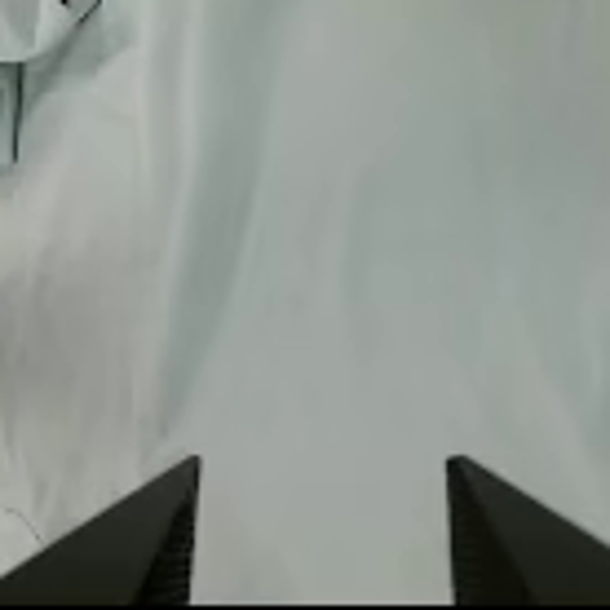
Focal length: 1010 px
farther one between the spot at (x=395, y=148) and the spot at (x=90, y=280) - the spot at (x=90, y=280)
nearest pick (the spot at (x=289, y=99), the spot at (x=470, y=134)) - the spot at (x=470, y=134)
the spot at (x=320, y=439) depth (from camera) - 41.5 centimeters
